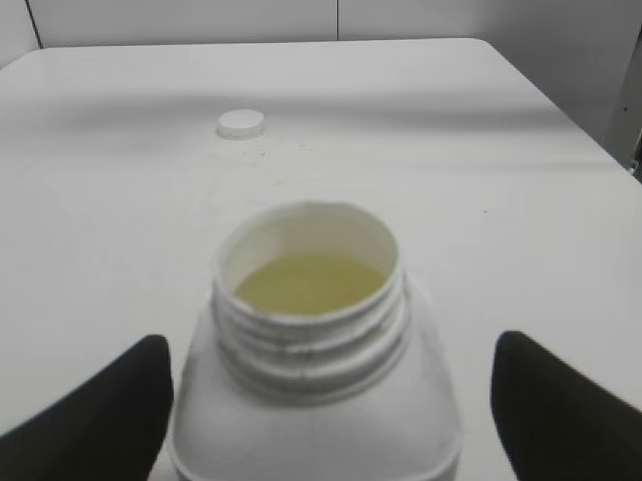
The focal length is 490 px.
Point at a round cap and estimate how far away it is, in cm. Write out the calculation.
Position in the image: (237, 124)
Edges: (219, 124), (264, 124)
Size in pixels = 264 - 219 = 45 px
Actual size ~ 3.9 cm
Distance from the camera = focal length * actual size / size in pixels = 490 * 3.9 / 45 = 42.5 cm
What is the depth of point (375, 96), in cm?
49.0
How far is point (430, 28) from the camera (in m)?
0.644
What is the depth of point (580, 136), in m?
0.404
